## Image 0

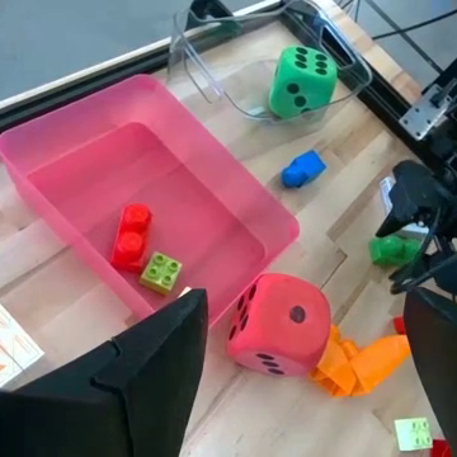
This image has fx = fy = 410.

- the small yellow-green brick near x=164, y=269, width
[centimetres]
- Around 3.3 cm across.
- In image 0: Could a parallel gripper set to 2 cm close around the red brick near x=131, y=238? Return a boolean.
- false
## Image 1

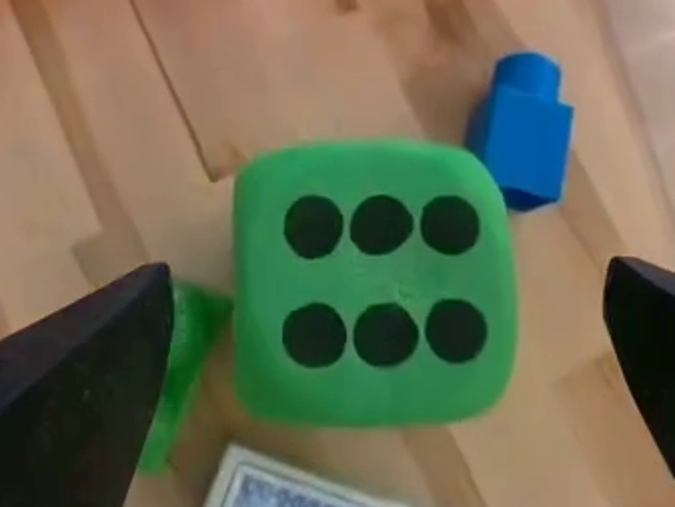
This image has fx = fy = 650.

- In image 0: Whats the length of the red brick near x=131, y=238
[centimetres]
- Roughly 6.9 cm at its longest.
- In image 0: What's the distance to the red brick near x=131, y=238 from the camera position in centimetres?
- Maybe 40.1 cm.
